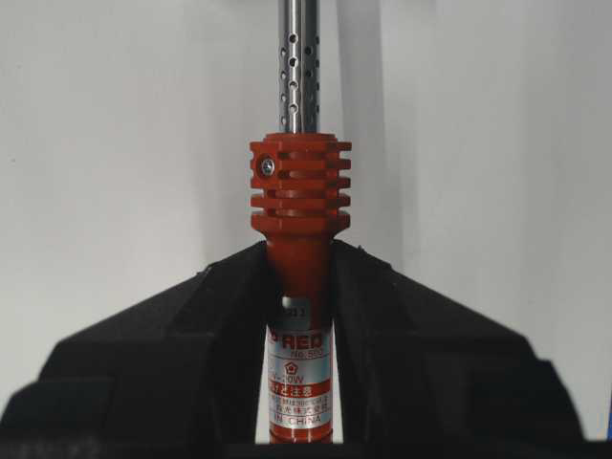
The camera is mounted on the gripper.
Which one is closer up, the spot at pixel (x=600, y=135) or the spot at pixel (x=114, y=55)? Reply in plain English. Looking at the spot at pixel (x=600, y=135) and the spot at pixel (x=114, y=55), the camera sits closer to the spot at pixel (x=114, y=55).
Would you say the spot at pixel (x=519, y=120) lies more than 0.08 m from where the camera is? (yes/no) yes
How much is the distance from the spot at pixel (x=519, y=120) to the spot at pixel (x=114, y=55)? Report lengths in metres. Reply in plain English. From the spot at pixel (x=519, y=120) to the spot at pixel (x=114, y=55) it is 0.128 m.
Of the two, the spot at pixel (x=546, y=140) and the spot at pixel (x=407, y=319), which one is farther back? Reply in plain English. Between the spot at pixel (x=546, y=140) and the spot at pixel (x=407, y=319), the object deeper in the scene is the spot at pixel (x=546, y=140).
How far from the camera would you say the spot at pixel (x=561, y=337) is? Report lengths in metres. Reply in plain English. Measured from the camera, the spot at pixel (x=561, y=337) is 0.226 m away.
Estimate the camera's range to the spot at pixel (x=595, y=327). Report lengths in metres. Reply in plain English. From where the picture was taken, the spot at pixel (x=595, y=327) is about 0.227 m away.
